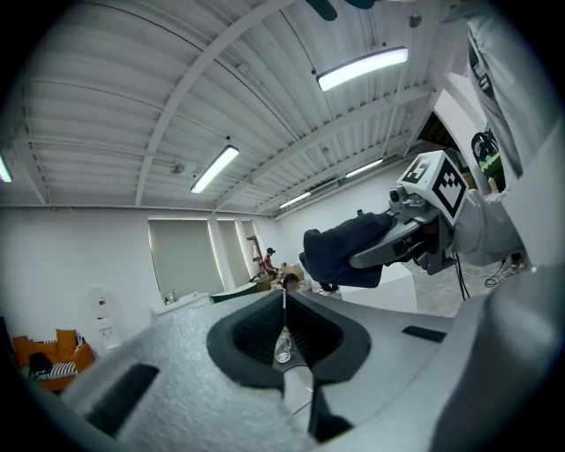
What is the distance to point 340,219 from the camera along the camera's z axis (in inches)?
173.39

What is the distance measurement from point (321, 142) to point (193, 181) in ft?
8.333

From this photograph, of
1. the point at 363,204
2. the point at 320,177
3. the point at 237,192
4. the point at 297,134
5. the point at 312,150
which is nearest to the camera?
the point at 297,134

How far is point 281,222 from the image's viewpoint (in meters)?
5.257

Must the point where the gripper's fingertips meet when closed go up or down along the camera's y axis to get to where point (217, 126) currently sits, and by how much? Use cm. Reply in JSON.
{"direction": "up", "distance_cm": 128.8}

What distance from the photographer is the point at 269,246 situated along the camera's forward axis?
471.8 cm

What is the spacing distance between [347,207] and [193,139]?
4.504 m

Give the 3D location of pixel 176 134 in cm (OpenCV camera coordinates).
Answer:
(-127.9, -110.2, 115.3)

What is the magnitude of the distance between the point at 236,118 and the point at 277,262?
4.318 metres

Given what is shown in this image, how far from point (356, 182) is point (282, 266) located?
3583 mm

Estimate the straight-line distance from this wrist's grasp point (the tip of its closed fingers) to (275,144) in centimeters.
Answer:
237.9

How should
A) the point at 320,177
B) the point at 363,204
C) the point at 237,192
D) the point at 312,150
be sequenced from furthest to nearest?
the point at 363,204 > the point at 320,177 > the point at 237,192 > the point at 312,150

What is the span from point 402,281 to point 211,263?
140.29 inches

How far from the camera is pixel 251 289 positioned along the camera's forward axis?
2.934m

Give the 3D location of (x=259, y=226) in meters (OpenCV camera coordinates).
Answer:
(-0.823, 0.016, 4.630)

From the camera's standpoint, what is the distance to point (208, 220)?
3294 millimetres

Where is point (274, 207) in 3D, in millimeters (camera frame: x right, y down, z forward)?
(-298, -678, 4692)

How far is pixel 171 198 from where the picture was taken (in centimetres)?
229.3

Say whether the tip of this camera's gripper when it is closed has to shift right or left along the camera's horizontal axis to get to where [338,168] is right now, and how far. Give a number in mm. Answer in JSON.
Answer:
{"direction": "right", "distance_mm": 1510}

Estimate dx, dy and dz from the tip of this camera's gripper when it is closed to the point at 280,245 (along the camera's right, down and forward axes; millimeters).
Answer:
(-92, 710, 4936)

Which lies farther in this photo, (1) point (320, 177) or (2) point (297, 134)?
(1) point (320, 177)

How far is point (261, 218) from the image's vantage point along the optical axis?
4.852 metres

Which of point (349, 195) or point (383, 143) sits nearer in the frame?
point (383, 143)

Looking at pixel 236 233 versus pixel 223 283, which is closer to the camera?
pixel 223 283

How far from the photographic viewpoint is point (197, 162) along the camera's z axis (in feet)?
5.799

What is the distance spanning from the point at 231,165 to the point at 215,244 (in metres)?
2.065

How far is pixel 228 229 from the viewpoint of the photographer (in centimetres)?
383.0
